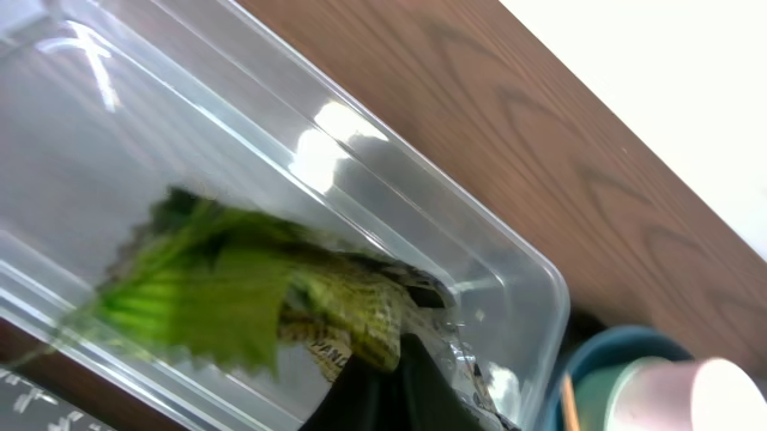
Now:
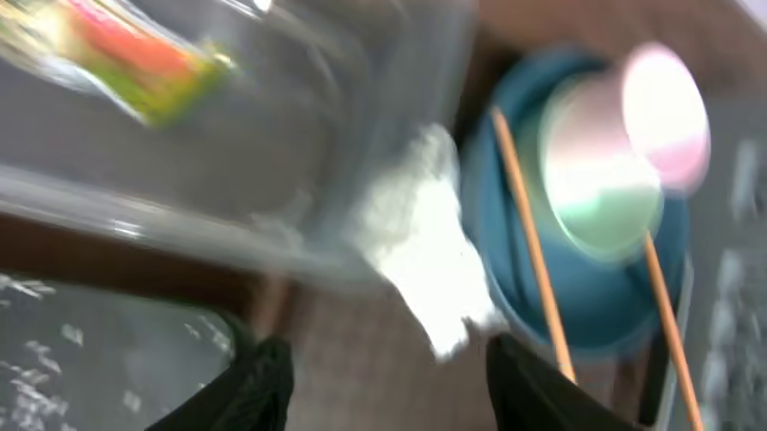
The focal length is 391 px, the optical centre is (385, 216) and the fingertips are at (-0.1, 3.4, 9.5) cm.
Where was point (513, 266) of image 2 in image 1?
out of view
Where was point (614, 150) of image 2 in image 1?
out of view
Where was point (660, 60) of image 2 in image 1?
[728, 366]
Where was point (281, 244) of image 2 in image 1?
out of view
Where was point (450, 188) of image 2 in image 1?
out of view
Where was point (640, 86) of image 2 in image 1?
[711, 392]
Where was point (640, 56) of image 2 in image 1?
[710, 360]
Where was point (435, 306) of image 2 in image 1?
out of view
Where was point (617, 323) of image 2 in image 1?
out of view
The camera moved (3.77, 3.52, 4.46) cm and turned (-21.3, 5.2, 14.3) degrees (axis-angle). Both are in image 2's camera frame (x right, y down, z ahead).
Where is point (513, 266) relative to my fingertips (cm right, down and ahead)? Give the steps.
In image 1: out of view, so can't triangulate
Depth ≈ 28.4 cm
Right of the camera = (x − centre x) × depth ÷ focal length = (513 − 385) × 28.4 ÷ 391 = 9.3 cm
Down from the camera = (y − centre y) × depth ÷ focal length = (266 − 216) × 28.4 ÷ 391 = 3.6 cm
From the fingertips = (right, down, depth) − fingertips = (9.3, 3.6, 28.4) − (-0.1, 3.4, 9.5) = (9.4, 0.2, 18.9) cm
Between the fingers? no
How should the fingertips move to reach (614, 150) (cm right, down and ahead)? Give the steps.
In image 1: out of view, so can't triangulate
Depth ≈ 21.5 cm
Right of the camera = (x − centre x) × depth ÷ focal length = (614 − 385) × 21.5 ÷ 391 = 12.6 cm
Down from the camera = (y − centre y) × depth ÷ focal length = (150 − 216) × 21.5 ÷ 391 = -3.6 cm
From the fingertips = (right, down, depth) − fingertips = (12.6, -3.6, 21.5) − (-0.1, 3.4, 9.5) = (12.7, -7.0, 12.0) cm
Between the fingers? no
